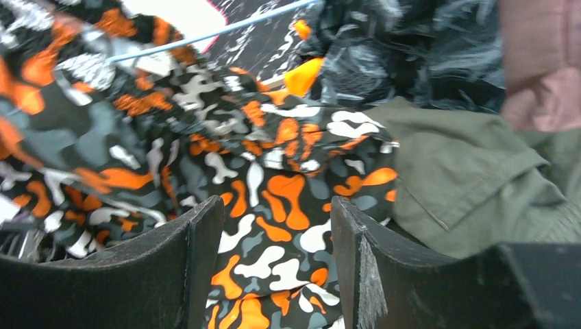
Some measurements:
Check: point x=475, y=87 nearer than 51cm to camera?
yes

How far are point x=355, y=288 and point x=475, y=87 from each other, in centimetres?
about 28.8cm

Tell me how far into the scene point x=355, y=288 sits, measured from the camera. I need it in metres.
about 0.094m

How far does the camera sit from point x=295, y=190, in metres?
about 0.340m

